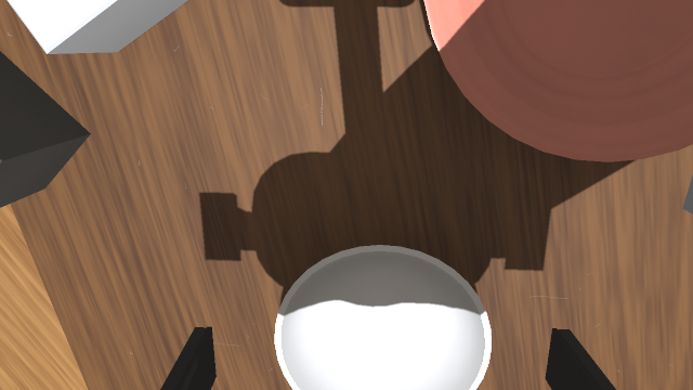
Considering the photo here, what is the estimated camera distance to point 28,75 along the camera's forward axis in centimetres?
23.5

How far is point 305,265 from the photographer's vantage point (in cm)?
25.4

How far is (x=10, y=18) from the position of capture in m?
0.23

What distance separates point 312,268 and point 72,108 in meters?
0.14

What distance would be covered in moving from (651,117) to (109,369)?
0.31m

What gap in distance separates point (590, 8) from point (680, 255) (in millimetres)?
127

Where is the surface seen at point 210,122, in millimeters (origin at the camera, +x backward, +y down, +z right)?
(-235, -35, -65)

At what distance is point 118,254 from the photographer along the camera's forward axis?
260 millimetres

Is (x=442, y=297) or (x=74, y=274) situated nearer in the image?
(x=442, y=297)

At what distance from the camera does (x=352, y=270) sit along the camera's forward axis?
24.5 centimetres

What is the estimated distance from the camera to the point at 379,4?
0.702 ft

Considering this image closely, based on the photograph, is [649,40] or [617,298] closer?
[649,40]

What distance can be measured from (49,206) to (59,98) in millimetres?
58

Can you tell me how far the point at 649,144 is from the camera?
0.665 feet

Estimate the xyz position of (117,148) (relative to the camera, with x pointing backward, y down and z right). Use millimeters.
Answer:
(-242, -23, -114)

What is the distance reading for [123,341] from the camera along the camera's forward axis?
0.28 meters

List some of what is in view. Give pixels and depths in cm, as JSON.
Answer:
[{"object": "bowl", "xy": [382, 324], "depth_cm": 25.6}]

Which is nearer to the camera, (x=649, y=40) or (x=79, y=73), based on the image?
(x=649, y=40)
